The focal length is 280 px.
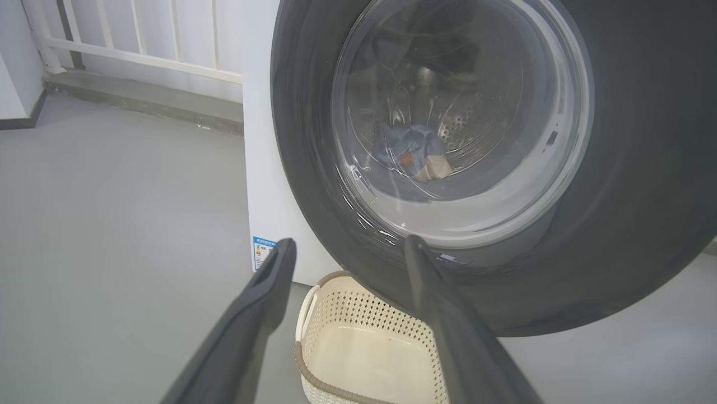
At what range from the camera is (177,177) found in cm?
84.6

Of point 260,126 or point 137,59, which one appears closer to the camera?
point 260,126

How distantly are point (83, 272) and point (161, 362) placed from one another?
0.292 meters

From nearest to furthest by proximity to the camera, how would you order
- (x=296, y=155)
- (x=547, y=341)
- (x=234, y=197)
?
1. (x=296, y=155)
2. (x=547, y=341)
3. (x=234, y=197)

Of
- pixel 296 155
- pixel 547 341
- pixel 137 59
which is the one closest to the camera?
pixel 296 155

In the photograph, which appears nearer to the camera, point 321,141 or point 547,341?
point 321,141

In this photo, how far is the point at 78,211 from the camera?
2.220 ft

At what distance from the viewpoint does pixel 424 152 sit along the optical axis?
50.6cm

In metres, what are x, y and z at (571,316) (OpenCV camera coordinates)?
(0.204, 0.117, 0.254)

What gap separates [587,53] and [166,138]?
4.040 ft

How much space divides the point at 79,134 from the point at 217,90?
521mm

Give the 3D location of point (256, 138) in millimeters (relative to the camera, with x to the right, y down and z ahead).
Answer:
(-164, -91, 441)

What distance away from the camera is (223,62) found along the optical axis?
1.084 meters

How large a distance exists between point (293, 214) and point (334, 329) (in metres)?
0.254

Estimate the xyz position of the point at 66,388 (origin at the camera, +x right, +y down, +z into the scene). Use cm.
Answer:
(-45.1, 29.9, 38.6)

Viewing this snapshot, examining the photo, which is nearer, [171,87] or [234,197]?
[234,197]

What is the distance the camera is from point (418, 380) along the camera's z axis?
0.500 m

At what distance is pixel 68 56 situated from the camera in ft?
3.909

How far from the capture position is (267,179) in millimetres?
475

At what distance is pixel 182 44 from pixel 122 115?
0.390 m

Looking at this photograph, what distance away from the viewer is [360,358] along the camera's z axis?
52.0 centimetres

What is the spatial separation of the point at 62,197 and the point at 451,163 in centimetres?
99.3

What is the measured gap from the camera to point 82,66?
1.237 m
